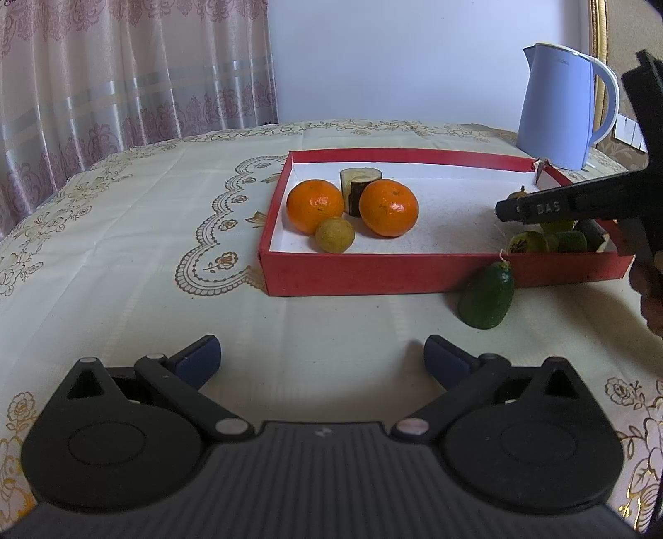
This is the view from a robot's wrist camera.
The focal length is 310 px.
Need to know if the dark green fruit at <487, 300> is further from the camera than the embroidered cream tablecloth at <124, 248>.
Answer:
no
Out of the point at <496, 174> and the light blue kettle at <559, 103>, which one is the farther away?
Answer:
the light blue kettle at <559, 103>
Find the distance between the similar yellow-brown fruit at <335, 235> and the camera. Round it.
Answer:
21 centimeters
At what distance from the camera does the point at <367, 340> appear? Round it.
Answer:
16 centimeters
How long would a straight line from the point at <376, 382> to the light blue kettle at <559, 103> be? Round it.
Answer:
56 centimeters
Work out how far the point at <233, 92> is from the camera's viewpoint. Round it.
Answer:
105 centimeters
